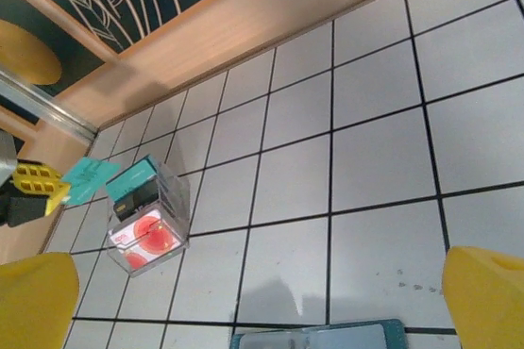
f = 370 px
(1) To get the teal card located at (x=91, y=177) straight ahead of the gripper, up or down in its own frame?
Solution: Move the gripper down.
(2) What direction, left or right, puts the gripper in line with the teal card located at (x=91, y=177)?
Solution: Left for the teal card located at (x=91, y=177).
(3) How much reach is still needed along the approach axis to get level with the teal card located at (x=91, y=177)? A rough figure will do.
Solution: Close to 29 cm.
